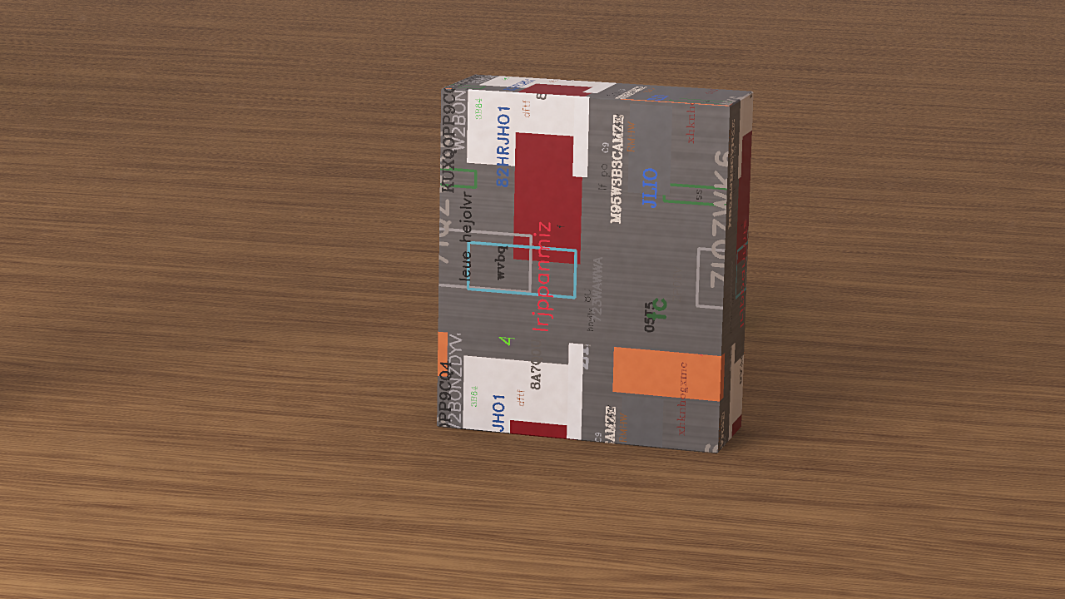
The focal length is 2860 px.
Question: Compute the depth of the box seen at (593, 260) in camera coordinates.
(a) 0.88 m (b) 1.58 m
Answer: b

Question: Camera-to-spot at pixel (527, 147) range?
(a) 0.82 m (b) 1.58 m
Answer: b

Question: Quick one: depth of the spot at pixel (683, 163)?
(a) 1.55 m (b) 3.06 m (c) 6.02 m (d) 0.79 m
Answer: a

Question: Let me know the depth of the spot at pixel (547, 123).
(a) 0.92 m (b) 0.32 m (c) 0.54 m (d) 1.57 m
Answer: d

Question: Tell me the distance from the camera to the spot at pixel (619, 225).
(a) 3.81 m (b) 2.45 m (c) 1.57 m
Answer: c

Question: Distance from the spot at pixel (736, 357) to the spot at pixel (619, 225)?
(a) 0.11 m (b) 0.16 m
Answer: a

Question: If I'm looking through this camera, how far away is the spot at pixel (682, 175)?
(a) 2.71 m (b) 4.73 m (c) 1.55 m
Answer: c

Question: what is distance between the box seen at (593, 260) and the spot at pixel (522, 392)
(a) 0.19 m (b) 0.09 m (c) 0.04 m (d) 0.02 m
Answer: b

